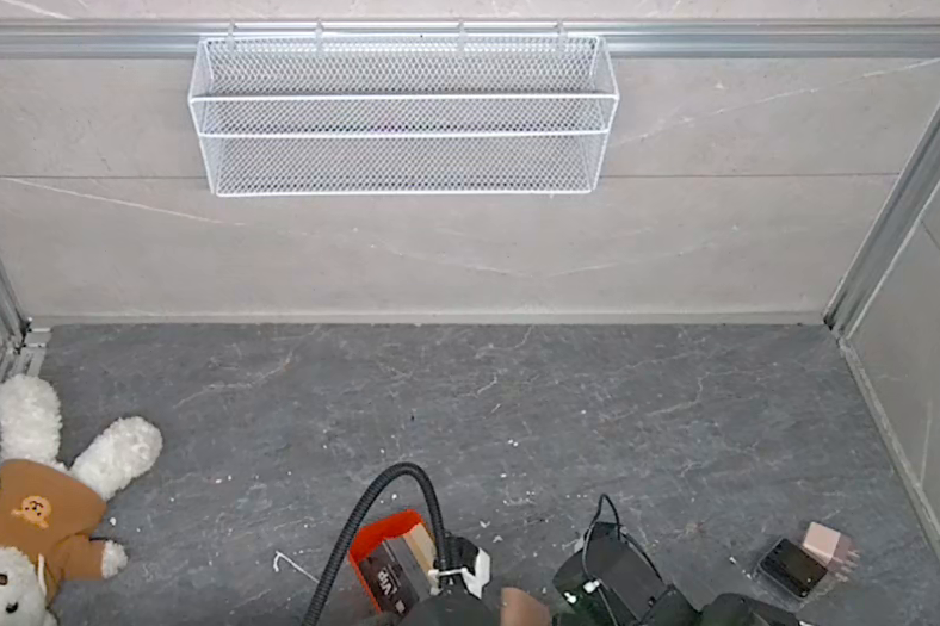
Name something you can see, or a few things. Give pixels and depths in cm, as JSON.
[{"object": "small black pink box", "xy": [799, 569], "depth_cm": 96.0}, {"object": "white wire mesh basket", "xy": [509, 141], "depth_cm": 100.4}]
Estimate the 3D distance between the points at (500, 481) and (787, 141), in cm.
54.3
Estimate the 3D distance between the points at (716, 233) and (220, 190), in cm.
65.3
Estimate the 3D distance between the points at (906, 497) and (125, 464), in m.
0.963
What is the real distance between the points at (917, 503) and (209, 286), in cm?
97.9
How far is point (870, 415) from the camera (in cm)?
119.5
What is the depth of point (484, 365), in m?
1.187
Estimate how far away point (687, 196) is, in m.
1.111
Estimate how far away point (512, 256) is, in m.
1.192
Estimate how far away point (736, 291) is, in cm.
124.3
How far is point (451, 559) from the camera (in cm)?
74.3
